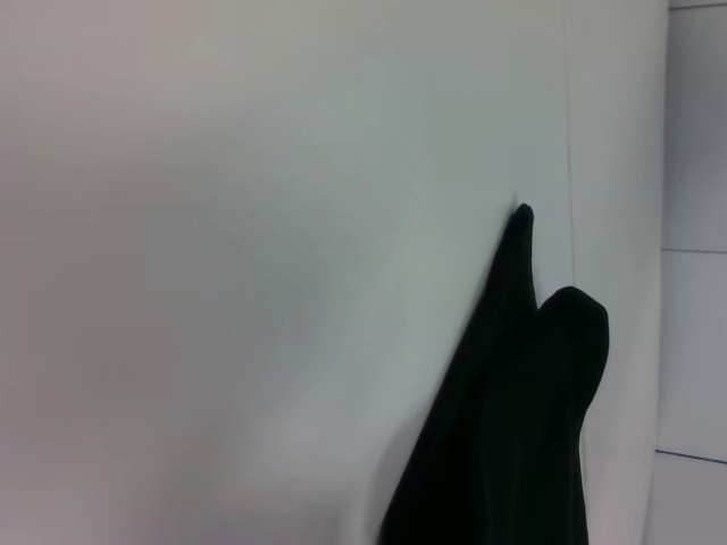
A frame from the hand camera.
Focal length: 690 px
Query: If I'm looking through this camera, how far away is the surface at [95, 161]?
Result: About 0.106 m
Query: Please report the distance between the lens and the surface at [704, 261].
Result: About 1.040 m
Query: Between the surface at [93, 342] and the surface at [291, 390], which is nearer the lens?
Result: The surface at [93, 342]
Query: Straight-line distance, the surface at [626, 147] to the surface at [93, 342]?
Result: About 0.605 m
Query: dist the surface at [704, 261] to the surface at [99, 206]?
Result: About 1.087 m
Query: quick q: the surface at [626, 147] under 0.45 m from the cam? Reply YES or NO.
Result: NO
Query: Tell me the distance from the viewpoint to the surface at [99, 206].
Result: About 0.107 m
